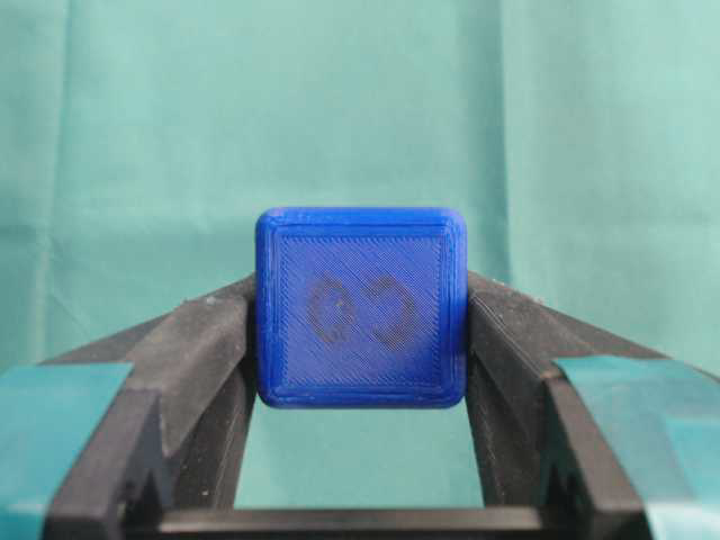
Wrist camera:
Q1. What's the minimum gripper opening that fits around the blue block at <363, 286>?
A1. 4.0 centimeters.

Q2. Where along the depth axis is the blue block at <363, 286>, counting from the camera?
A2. 13.9 centimeters.

